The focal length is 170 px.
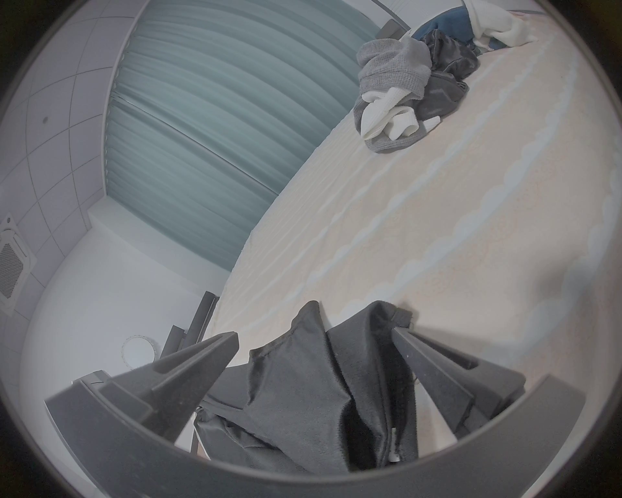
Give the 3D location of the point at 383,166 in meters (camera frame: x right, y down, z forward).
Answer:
(0.107, -0.120, 0.220)

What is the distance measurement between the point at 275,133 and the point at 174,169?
1.20 metres

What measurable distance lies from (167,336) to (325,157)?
262.6 centimetres

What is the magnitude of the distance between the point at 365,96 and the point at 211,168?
69.11 inches

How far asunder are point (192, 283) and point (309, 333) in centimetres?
260.6

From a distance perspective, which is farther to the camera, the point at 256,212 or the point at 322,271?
the point at 256,212

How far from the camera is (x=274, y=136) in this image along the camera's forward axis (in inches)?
49.61

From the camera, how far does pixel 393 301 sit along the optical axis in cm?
11.5

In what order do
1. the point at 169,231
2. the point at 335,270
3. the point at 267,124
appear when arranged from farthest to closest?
the point at 169,231 → the point at 267,124 → the point at 335,270

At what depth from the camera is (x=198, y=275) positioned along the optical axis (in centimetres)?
215.9

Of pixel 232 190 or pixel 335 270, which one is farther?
pixel 232 190

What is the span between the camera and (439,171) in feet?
0.43

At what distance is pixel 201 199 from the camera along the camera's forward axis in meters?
1.68

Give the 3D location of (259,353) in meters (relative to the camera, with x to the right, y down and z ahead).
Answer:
(-0.078, 0.160, 0.225)

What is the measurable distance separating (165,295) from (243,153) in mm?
2092

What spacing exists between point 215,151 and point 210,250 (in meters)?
1.41

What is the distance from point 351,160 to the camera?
34.1cm

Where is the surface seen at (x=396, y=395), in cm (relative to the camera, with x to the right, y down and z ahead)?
(4.8, 8.2, 6.9)

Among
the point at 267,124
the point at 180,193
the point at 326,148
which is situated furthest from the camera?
the point at 180,193

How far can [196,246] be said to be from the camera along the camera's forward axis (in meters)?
2.16

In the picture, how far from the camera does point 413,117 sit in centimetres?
15.7

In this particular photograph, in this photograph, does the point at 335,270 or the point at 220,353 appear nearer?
the point at 220,353

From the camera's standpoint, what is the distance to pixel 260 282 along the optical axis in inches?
16.60
